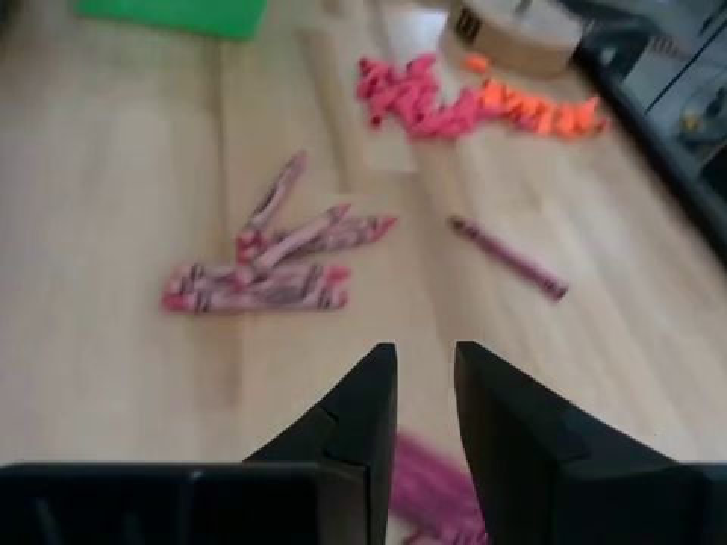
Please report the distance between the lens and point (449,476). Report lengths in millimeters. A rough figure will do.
Measured from the camera, point (449,476) is 222 mm away.
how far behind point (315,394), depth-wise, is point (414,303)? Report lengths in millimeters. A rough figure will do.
Along the optical axis, point (414,303) is offset behind point (315,394) by 49 mm.
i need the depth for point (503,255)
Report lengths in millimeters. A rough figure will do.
Seen from the camera, point (503,255) lies at a depth of 324 mm.
